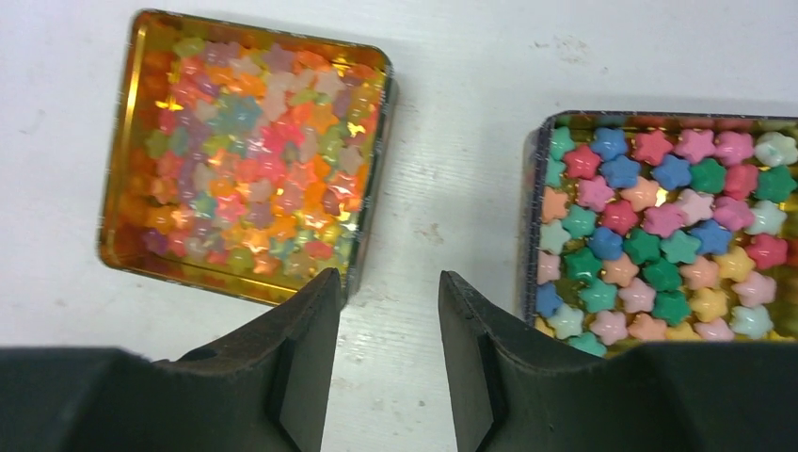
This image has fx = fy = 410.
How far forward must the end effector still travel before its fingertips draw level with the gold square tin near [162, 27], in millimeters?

Roughly 191 millimeters

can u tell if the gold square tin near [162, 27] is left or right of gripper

Left

